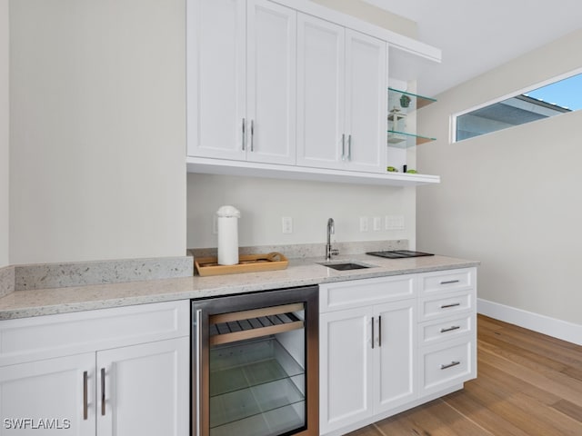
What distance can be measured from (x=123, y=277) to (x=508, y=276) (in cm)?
367

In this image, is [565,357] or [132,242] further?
[565,357]

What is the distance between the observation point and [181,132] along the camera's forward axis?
56.7 inches

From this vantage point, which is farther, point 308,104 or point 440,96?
point 440,96

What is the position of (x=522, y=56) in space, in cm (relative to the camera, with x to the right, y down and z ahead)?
(245, -171, 298)

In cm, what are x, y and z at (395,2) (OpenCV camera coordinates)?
(82, -170, 222)

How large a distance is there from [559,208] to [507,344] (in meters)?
1.39

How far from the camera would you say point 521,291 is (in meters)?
2.99

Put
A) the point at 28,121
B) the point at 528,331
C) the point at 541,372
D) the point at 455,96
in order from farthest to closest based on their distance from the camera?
the point at 455,96
the point at 528,331
the point at 541,372
the point at 28,121

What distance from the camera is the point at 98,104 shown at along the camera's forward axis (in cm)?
130

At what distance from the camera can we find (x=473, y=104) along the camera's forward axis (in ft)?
11.3

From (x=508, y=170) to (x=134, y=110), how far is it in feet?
11.8

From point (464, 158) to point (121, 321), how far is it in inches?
156

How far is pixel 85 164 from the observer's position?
1284 millimetres

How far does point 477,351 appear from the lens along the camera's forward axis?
98.4 inches

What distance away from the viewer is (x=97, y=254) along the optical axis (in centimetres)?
130

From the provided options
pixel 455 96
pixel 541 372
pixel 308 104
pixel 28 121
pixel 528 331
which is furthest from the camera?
pixel 455 96

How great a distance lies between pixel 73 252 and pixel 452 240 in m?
3.99

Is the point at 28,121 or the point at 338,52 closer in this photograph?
the point at 28,121

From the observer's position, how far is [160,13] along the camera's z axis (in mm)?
1406

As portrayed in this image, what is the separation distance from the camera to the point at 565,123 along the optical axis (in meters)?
2.66

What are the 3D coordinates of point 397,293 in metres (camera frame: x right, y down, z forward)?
(0.62, 0.44, 1.64)

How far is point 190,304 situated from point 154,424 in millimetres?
476
